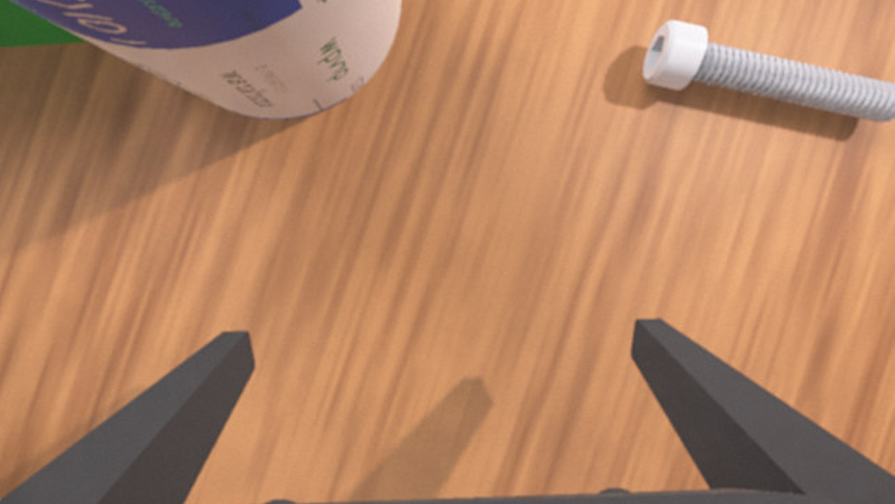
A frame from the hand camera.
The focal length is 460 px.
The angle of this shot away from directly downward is 2 deg.
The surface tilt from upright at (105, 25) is 4 deg.
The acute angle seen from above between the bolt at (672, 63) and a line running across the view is 12 deg.
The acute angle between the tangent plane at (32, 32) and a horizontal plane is 90 deg.
